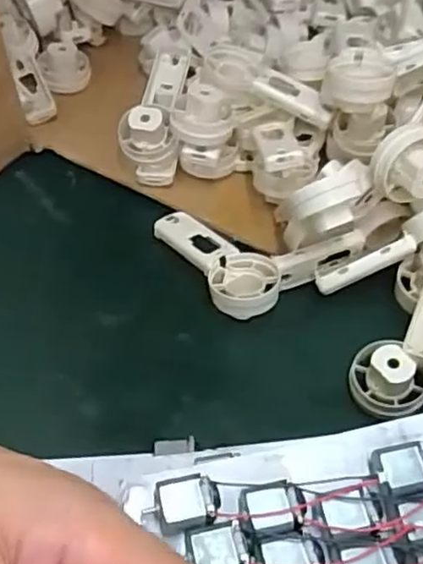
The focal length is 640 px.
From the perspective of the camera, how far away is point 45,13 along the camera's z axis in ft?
1.604

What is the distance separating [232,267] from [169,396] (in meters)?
0.084

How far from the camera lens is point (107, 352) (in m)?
0.350

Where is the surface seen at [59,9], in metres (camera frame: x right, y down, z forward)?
(-0.114, -0.204, 0.492)

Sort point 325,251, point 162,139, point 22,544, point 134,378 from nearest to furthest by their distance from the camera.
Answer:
point 22,544 → point 134,378 → point 325,251 → point 162,139

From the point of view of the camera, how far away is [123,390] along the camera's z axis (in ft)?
1.100

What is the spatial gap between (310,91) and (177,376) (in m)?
0.215

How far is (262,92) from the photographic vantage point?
432 millimetres

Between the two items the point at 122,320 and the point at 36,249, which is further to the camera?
the point at 36,249

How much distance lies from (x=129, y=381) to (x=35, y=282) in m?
0.094

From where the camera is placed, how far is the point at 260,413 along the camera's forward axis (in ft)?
1.098

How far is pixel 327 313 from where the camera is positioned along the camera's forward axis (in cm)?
37.8

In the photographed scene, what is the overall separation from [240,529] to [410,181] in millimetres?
196

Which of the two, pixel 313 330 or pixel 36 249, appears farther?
pixel 36 249

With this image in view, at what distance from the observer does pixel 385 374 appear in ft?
1.054

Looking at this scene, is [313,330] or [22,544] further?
[313,330]

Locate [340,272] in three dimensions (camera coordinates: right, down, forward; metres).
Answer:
(0.072, -0.005, 0.365)

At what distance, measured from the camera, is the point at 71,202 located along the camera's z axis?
1.409 ft

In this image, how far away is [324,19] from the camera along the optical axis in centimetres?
48.1

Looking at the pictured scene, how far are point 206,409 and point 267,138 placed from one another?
0.574ft

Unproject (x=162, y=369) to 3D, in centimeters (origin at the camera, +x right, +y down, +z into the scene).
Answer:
(-2.6, 4.8, 34.7)

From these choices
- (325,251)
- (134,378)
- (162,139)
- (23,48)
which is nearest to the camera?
(134,378)
